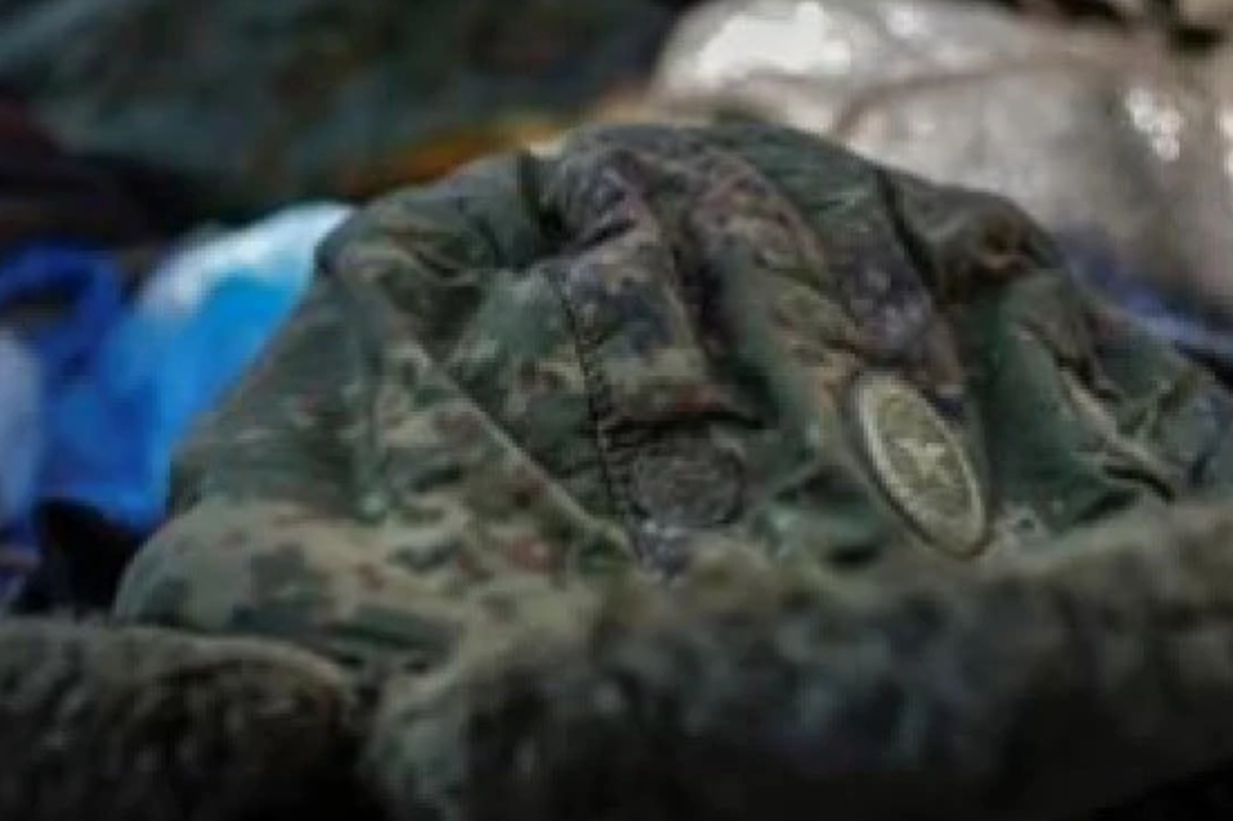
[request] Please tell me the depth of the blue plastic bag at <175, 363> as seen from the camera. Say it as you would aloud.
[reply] Thirty-one inches
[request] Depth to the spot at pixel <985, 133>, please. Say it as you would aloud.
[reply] Thirty-three inches
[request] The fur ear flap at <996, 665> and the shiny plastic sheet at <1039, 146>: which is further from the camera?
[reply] The shiny plastic sheet
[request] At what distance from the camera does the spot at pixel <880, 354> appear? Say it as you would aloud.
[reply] Twenty inches
